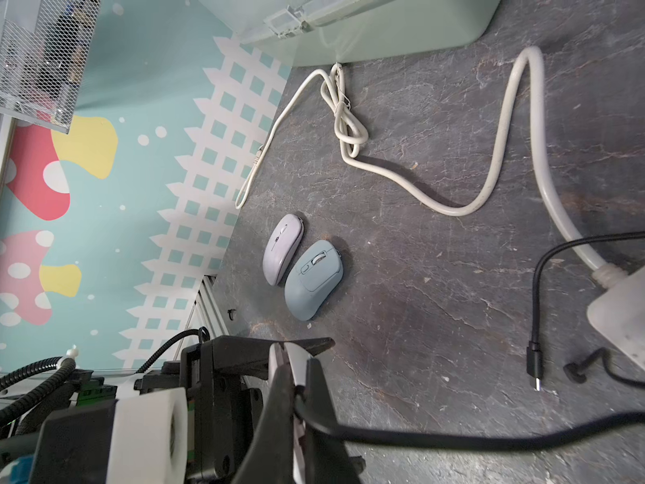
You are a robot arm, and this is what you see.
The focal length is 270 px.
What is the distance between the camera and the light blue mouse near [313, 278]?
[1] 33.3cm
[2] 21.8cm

[1] 33.3cm

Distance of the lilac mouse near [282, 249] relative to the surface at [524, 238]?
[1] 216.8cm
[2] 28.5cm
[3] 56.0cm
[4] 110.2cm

[2] 28.5cm

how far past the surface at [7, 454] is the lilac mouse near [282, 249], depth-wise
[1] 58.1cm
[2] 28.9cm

[2] 28.9cm

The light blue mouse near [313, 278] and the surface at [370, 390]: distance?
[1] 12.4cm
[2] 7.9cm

[1] 12.4cm

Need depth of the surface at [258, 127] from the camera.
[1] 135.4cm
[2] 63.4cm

[2] 63.4cm

